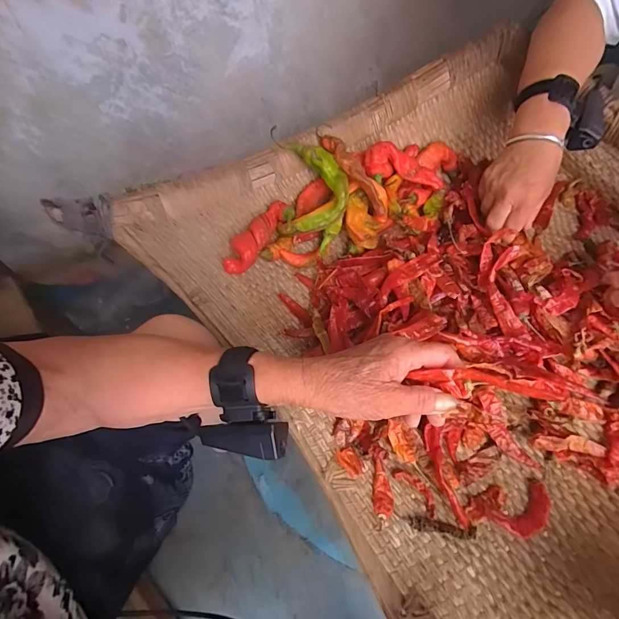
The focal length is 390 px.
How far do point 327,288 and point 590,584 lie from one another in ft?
1.169

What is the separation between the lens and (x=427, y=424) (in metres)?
0.374

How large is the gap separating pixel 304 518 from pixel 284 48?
91.9 centimetres

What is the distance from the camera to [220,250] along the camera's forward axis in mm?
481

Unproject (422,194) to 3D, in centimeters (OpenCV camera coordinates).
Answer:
(15.1, -15.4, 51.8)

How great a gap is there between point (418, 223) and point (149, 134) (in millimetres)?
576

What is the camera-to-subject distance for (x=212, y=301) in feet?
1.466

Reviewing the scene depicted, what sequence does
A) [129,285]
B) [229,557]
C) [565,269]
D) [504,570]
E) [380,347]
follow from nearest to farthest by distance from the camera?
[380,347] < [504,570] < [565,269] < [229,557] < [129,285]

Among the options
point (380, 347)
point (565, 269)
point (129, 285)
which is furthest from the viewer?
point (129, 285)

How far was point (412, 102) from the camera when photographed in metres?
0.527

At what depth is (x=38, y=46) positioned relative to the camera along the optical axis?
1.887 ft

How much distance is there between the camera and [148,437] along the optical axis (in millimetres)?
368

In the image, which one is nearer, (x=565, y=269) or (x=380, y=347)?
(x=380, y=347)

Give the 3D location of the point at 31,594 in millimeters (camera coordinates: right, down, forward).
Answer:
(-200, 205, 278)

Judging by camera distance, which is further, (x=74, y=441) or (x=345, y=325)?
(x=345, y=325)

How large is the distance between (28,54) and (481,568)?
85.7 centimetres

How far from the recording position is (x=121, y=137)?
732 millimetres

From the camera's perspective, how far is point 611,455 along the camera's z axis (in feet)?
1.220

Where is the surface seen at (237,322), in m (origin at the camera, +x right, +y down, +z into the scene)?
(-0.081, 0.015, 0.437)

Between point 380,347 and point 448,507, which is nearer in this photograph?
point 380,347

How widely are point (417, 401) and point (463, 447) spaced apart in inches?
5.76

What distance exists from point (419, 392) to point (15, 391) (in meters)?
0.276

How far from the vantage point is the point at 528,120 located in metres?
0.445
